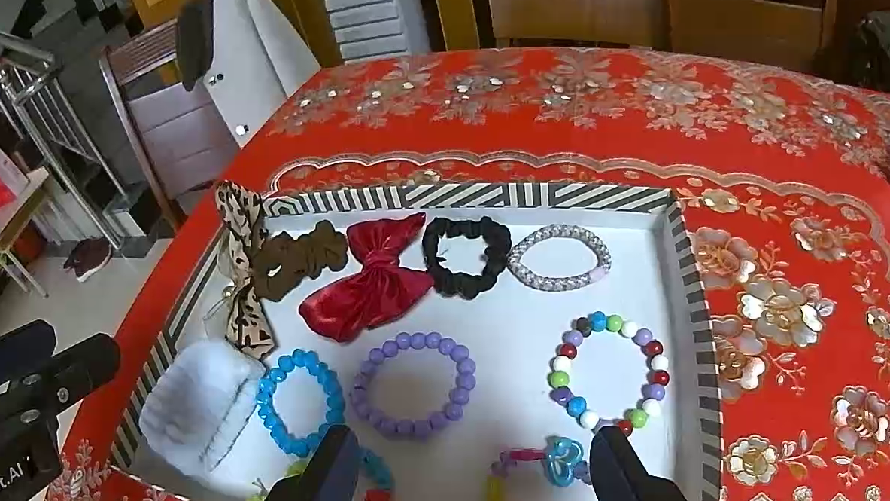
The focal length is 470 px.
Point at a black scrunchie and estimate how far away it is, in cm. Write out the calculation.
Position in the image: (452, 283)
Edges: (425, 259), (508, 257)
Size in pixels = √((508 − 425)² + (259 − 257)²) = 83 px
Real size ≈ 5.4 cm
Depth = focal length × real size / size in pixels = 470 × 5.4 / 83 = 30.6 cm
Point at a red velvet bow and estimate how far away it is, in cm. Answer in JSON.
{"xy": [372, 297], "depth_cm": 27.1}
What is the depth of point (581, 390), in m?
0.235
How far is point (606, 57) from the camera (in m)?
0.468
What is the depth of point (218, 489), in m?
0.229
